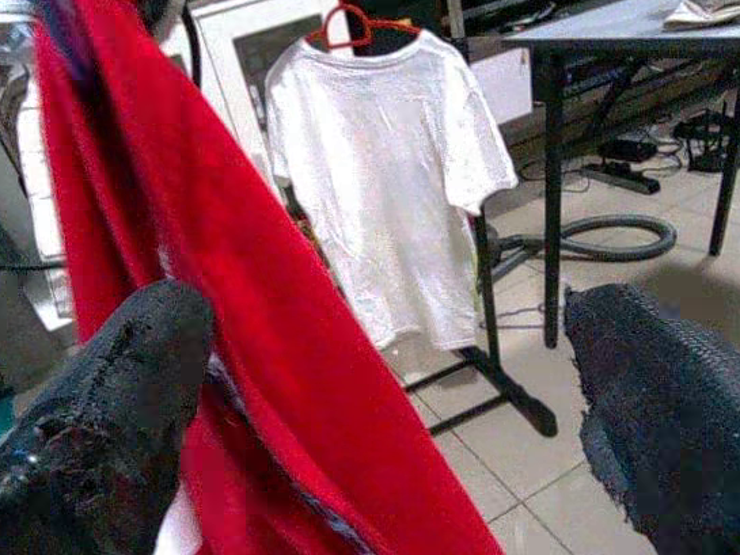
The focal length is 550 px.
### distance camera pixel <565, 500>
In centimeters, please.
Approximately 95.2 centimeters

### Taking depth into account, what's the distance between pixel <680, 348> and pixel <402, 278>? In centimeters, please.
Approximately 97.5 centimeters

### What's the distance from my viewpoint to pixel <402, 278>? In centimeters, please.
Approximately 104.8 centimeters

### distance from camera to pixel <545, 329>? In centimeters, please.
Approximately 126.7 centimeters

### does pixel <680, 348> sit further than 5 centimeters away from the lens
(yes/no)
Yes

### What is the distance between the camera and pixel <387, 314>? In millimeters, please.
Approximately 1083 millimeters

